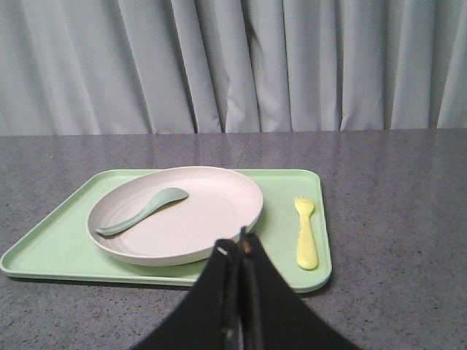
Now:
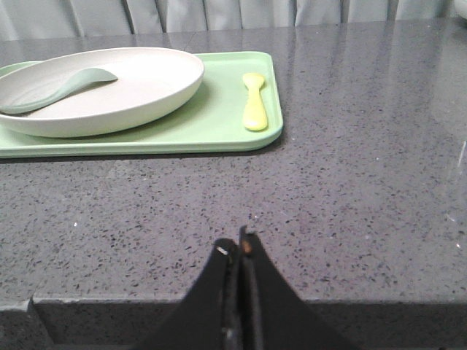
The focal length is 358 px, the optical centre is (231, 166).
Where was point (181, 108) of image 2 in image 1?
hidden
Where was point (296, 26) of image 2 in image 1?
[342, 131]
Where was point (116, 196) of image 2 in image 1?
hidden
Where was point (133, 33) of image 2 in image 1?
[196, 132]
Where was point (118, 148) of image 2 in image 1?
hidden
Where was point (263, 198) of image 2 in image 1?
out of view
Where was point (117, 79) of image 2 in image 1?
[188, 195]
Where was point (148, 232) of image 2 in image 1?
out of view
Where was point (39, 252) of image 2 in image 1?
out of view
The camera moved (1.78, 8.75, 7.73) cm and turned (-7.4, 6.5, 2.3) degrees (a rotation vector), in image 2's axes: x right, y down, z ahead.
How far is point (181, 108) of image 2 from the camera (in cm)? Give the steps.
Match in image 1: hidden, so can't triangulate
Depth ~ 37.8 cm
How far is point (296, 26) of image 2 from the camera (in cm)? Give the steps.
Match in image 1: (342, 131)
Lens distortion: small
Corrected for the turn = (342, 131) rotated by (7.4, -6.5, -2.3) degrees = (298, 81)
Disparity in y = 81 - 26 = 55 px
Pixels from centre = 81 - 166 = -85 px
Depth = (focal length * move down - pixels from centre * move ahead) / disparity = (358 * 8.75 - (-85) * 7.73) / 55 = (3132.5 - (-657.05)) / 55 = 3789.55 / 55 = 68.9 cm
